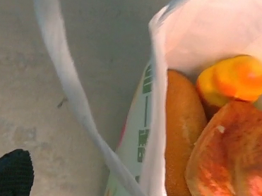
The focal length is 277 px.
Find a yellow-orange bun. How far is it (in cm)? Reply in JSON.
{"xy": [240, 79], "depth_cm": 24.8}
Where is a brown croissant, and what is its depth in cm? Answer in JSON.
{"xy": [244, 177], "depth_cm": 17.6}
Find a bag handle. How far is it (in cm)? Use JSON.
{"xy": [51, 25], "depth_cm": 38.1}
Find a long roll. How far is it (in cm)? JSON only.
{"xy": [182, 132], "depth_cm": 23.3}
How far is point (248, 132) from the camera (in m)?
0.212
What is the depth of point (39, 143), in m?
0.326
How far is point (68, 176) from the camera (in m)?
0.321
